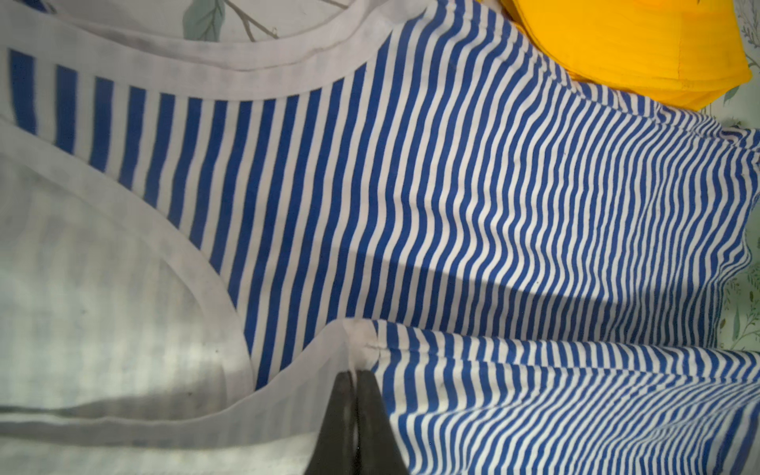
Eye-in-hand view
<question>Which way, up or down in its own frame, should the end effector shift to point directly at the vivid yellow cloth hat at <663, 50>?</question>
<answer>Up</answer>
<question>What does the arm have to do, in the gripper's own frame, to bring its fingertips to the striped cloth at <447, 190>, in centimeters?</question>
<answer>Right by 5.1 centimeters, up by 4.2 centimeters and forward by 8.2 centimeters</answer>
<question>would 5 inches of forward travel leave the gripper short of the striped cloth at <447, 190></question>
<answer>No</answer>
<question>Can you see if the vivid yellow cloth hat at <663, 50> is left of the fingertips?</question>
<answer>No</answer>
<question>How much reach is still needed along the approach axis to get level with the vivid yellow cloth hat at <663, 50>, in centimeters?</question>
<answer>About 14.2 centimeters</answer>
